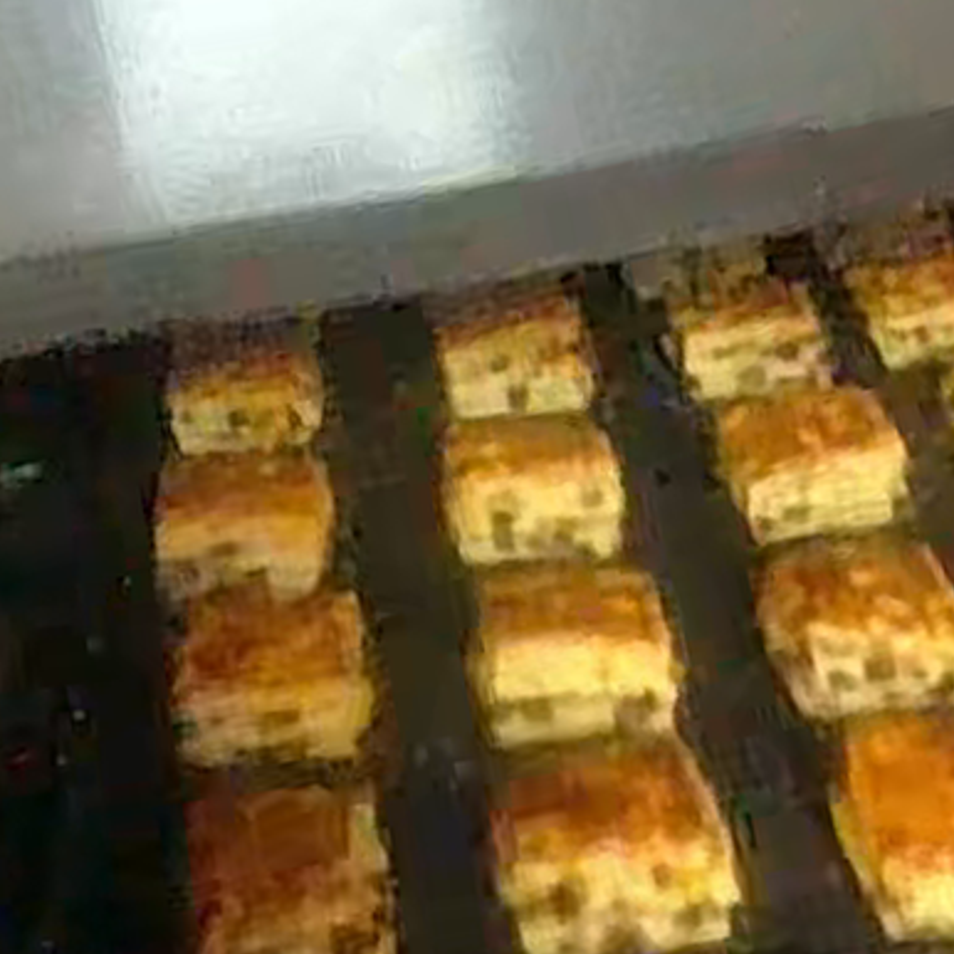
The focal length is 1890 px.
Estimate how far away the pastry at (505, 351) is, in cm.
80.2
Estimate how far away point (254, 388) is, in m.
0.769
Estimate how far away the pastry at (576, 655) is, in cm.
61.9
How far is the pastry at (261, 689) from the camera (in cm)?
61.6
